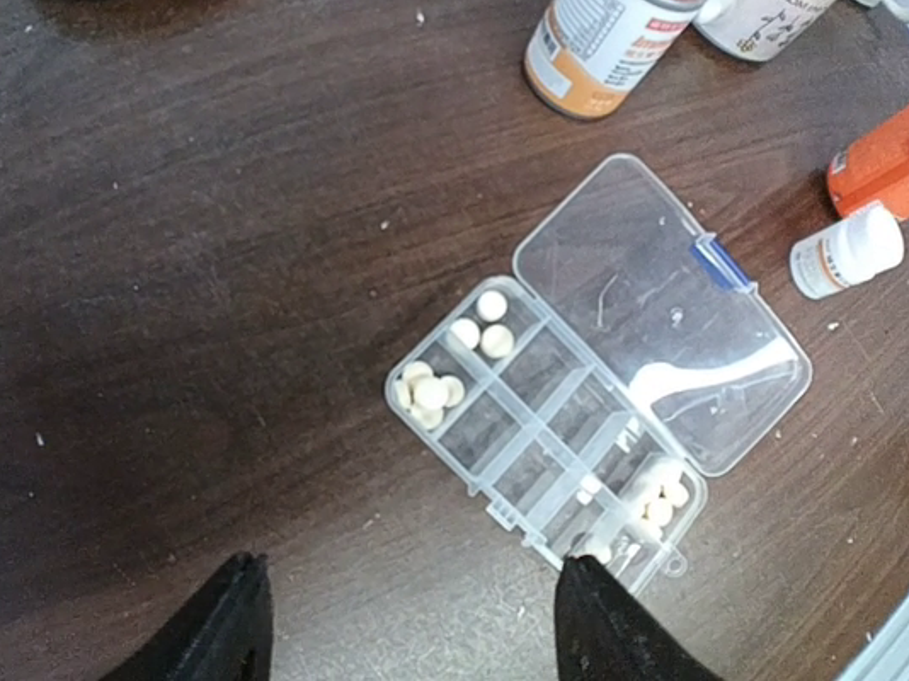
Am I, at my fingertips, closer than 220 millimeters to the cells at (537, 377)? yes
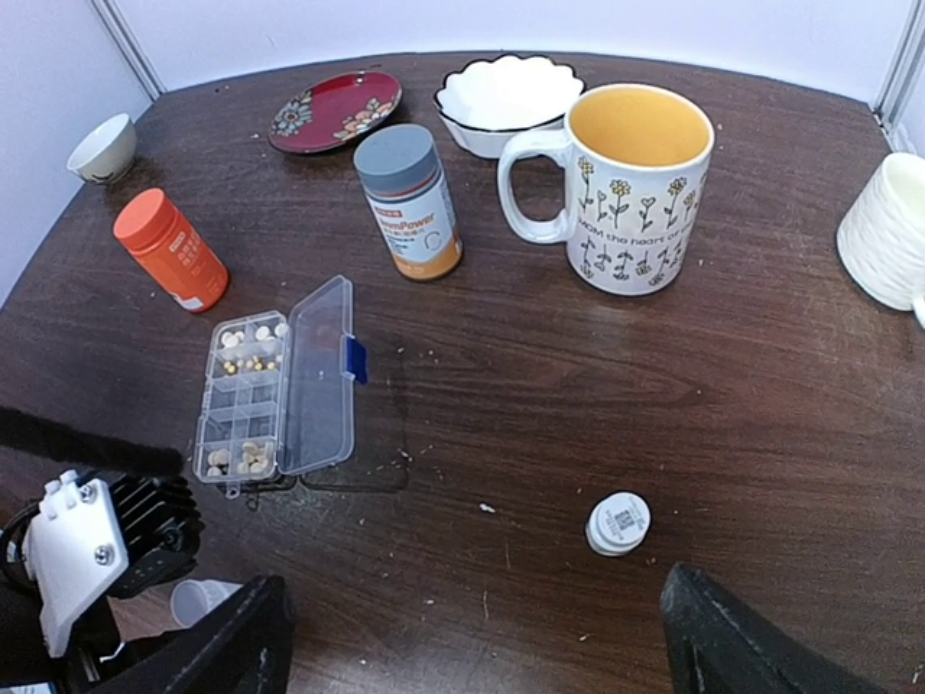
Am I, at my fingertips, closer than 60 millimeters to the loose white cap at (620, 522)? no
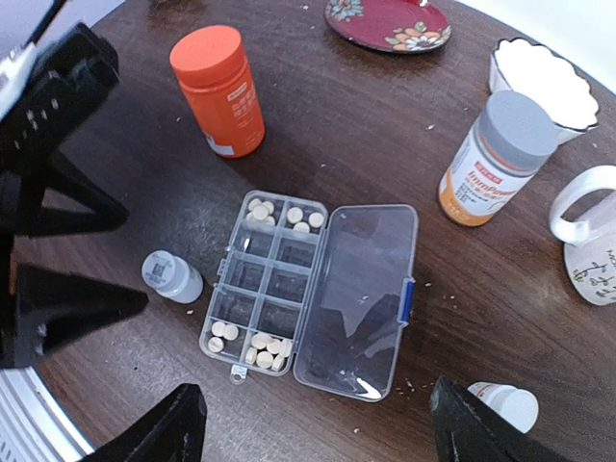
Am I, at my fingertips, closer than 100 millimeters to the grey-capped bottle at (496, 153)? no
